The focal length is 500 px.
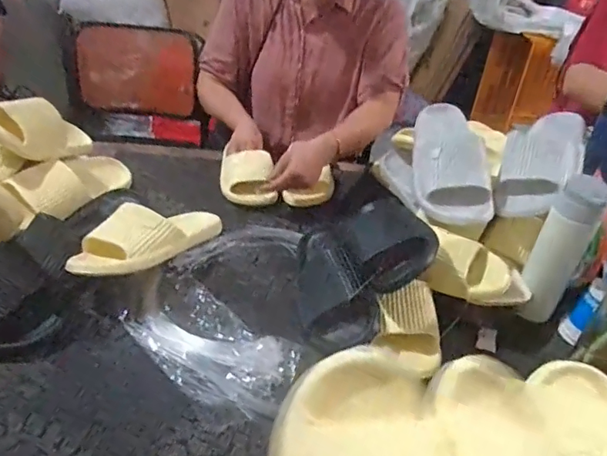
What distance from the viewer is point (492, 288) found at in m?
0.686

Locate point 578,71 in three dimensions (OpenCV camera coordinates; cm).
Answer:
(62.9, -35.9, 114.1)

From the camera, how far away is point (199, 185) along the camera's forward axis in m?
0.992

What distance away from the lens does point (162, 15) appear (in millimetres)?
2501

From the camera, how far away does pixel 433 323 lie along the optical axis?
0.663 meters

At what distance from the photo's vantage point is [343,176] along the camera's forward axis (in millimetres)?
1083

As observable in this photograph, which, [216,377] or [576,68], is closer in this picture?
[216,377]

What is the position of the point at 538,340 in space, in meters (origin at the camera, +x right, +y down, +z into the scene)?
(0.352, 0.170, 0.748)

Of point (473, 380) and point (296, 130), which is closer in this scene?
point (473, 380)

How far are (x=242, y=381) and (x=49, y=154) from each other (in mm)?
510

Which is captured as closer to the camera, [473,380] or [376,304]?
[473,380]

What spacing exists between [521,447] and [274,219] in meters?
0.630

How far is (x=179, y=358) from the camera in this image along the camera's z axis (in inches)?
24.43

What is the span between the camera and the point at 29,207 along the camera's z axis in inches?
28.26

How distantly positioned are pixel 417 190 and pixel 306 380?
1.666 ft

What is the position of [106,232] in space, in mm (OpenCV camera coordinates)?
(-293, 6, 741)

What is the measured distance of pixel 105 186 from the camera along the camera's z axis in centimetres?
87.4

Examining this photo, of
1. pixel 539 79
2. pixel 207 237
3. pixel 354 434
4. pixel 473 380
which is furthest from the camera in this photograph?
pixel 539 79

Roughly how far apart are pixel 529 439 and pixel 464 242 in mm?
348

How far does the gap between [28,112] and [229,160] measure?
1.190 ft

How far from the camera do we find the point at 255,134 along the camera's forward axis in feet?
3.434

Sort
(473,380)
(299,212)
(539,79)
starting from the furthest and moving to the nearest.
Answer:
1. (539,79)
2. (299,212)
3. (473,380)

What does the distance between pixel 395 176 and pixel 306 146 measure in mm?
178
